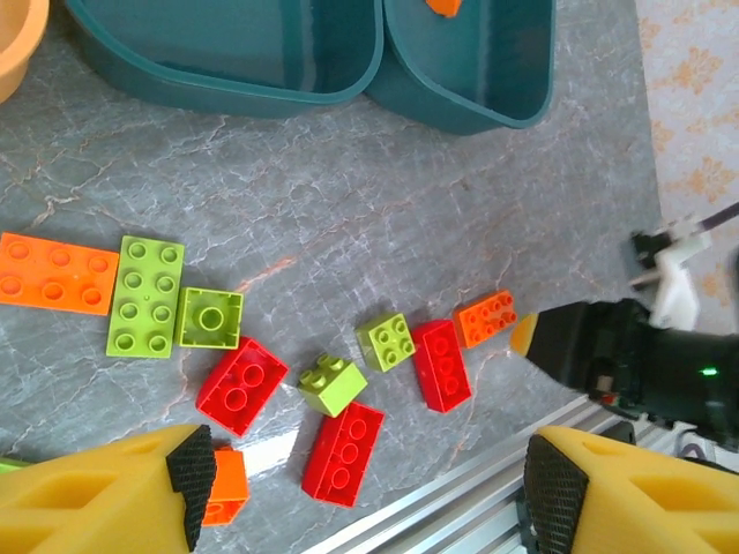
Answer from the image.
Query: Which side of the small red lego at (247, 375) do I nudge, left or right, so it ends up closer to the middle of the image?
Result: left
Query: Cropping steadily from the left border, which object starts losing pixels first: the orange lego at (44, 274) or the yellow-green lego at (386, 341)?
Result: the orange lego
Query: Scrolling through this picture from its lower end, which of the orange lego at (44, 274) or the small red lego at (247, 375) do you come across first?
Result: the small red lego
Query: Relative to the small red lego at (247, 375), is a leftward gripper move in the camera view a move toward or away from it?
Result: toward
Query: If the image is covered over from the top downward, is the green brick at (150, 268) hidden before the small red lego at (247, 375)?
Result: yes
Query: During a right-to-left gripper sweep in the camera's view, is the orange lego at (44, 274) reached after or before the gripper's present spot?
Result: after
